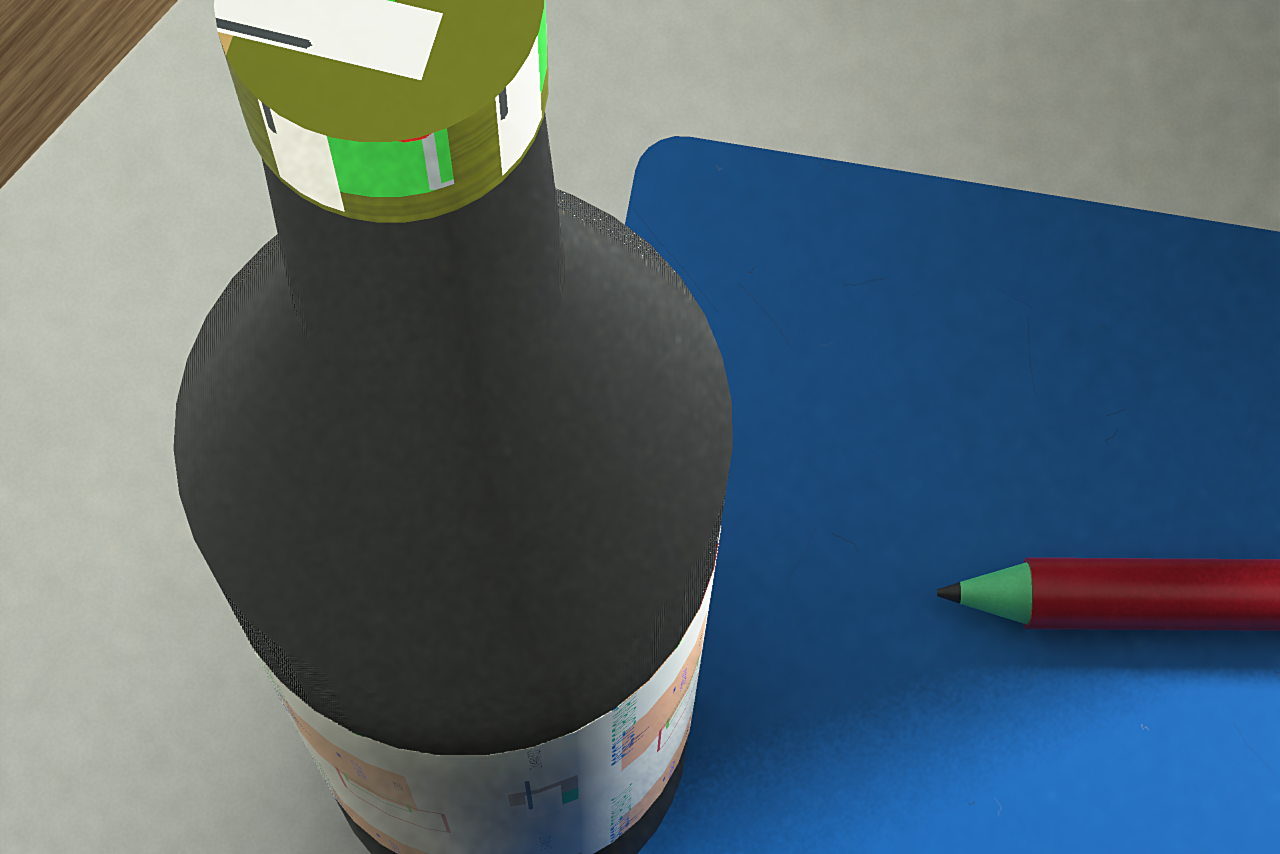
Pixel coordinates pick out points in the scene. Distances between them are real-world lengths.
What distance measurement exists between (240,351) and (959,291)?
27.0 cm

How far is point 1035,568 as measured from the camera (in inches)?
19.66

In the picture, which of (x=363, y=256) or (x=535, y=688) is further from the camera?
(x=535, y=688)

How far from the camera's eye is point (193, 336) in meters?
0.53

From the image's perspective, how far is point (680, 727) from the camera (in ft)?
1.39

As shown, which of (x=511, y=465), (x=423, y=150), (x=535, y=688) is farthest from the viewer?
(x=535, y=688)

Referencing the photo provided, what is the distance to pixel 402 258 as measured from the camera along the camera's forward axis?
23.8cm

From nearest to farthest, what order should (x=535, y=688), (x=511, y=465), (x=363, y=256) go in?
(x=363, y=256), (x=511, y=465), (x=535, y=688)

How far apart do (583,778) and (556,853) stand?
0.188 feet

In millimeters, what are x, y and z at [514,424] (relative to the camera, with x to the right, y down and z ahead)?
(-15, 0, 279)

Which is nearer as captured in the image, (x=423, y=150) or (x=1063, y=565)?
(x=423, y=150)

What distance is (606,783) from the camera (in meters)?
0.40

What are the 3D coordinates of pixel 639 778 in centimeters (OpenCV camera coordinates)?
(0.0, 6.1, 41.6)

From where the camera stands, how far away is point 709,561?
0.34 meters

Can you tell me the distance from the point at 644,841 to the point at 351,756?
0.431ft

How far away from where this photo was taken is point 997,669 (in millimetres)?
507

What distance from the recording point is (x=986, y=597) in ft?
1.64

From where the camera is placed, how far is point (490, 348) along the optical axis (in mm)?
263

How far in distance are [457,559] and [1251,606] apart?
255 millimetres

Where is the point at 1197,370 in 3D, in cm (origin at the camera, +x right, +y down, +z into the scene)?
(12.3, -1.3, 53.0)

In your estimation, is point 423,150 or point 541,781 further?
point 541,781

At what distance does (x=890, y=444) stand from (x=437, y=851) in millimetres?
150

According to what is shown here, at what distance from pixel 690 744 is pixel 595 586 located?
201 millimetres
